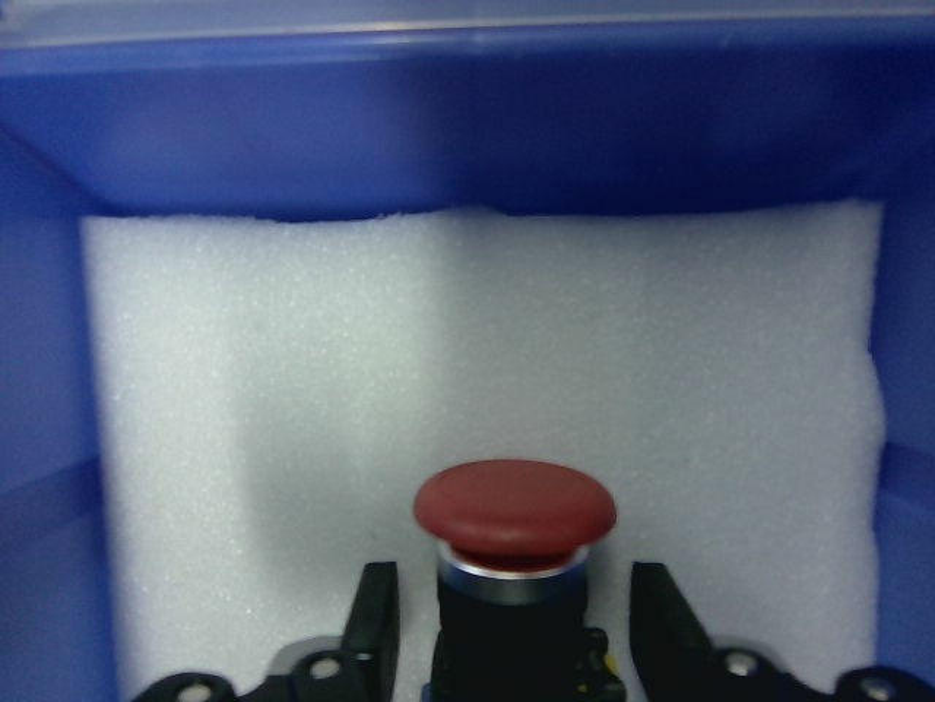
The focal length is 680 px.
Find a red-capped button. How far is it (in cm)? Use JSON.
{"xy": [513, 515], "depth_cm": 13.3}
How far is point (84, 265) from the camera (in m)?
0.164
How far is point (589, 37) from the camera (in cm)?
11.6
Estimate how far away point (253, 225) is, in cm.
16.5
